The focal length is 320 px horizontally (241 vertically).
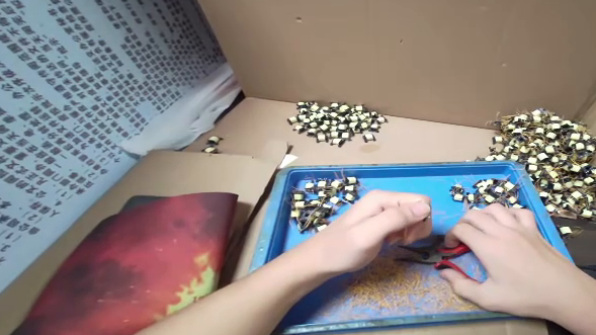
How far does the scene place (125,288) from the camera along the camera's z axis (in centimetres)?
37.9

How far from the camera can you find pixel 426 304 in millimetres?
320

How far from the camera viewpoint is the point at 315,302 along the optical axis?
34.8 cm

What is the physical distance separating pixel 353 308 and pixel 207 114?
0.451 metres

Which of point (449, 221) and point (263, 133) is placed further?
point (263, 133)

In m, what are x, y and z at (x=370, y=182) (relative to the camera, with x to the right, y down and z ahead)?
(0.098, 0.029, 0.444)

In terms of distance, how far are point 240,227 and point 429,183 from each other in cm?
24.4

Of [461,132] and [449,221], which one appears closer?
[449,221]

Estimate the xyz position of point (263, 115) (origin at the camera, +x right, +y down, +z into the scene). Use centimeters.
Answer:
(-5.5, -12.1, 60.2)

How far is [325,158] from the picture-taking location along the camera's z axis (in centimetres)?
50.4

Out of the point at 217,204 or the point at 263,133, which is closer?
the point at 217,204

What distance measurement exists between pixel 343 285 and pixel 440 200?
173mm

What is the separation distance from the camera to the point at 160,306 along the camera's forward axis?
0.360 metres

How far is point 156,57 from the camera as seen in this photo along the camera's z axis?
553 mm

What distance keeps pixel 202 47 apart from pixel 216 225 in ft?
1.443

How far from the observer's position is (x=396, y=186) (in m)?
0.433

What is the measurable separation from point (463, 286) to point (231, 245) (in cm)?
26.0

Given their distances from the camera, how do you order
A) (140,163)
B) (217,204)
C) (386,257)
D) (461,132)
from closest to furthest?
(386,257), (217,204), (461,132), (140,163)

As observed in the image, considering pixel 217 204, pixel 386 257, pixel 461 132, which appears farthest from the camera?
pixel 461 132

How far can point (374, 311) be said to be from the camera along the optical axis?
32.9 centimetres

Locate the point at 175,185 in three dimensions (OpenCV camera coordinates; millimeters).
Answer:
(-145, 27, 493)

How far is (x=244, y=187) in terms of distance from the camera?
464 millimetres

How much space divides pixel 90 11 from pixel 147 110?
0.169 meters
